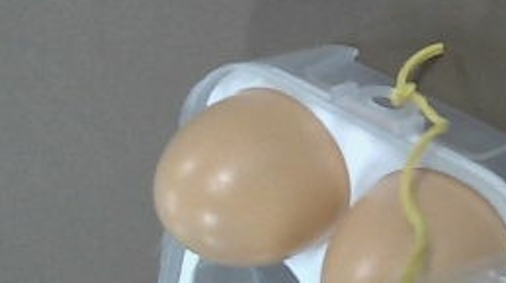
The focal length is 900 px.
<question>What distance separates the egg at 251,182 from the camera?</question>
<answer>20.2 cm.</answer>
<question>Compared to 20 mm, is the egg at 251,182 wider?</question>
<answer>Yes.</answer>
